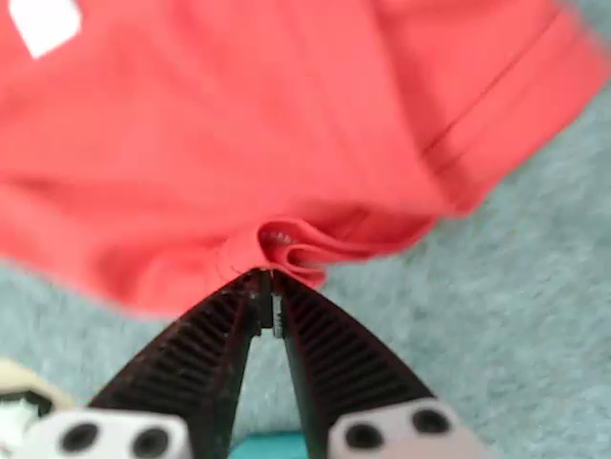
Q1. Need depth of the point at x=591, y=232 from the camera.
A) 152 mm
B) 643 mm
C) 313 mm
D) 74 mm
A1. A)

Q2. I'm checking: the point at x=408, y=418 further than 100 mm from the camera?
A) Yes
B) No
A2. B)

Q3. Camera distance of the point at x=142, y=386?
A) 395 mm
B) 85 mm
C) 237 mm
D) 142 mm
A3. B)

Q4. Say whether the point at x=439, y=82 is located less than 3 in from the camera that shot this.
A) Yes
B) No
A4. B)

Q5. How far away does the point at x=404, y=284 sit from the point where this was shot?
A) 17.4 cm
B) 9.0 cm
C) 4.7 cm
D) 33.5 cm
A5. A)

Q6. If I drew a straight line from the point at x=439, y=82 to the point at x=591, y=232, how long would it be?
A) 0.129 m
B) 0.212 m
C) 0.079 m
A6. C)

